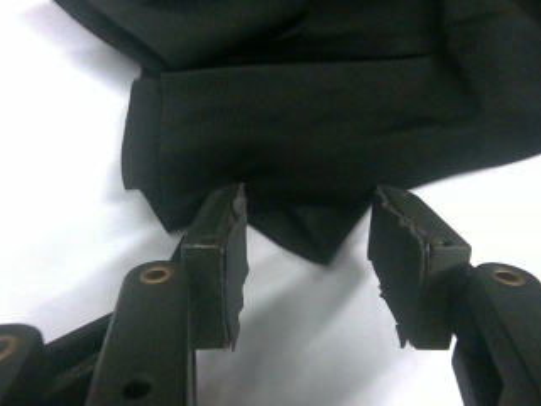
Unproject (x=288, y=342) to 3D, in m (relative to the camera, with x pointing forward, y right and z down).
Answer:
(0.141, 0.007, 0.054)

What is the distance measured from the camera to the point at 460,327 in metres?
0.071

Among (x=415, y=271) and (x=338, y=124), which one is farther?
(x=338, y=124)

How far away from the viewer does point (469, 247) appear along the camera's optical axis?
0.235ft

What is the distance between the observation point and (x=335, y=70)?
16.3 centimetres

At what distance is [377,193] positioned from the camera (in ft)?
0.327

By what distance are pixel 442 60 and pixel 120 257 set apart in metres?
0.169

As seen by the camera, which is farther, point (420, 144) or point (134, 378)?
point (420, 144)

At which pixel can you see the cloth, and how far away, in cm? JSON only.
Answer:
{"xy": [315, 229], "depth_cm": 14.0}

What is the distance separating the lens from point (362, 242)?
15.3 centimetres

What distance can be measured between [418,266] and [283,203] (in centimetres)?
7.3

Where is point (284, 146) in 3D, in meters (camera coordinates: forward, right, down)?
(0.145, 0.006, -0.022)

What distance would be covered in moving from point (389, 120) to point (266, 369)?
0.115 metres

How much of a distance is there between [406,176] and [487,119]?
0.162 ft

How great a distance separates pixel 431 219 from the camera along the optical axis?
84 millimetres

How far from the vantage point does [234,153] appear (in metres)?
0.138

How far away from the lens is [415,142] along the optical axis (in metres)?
0.159
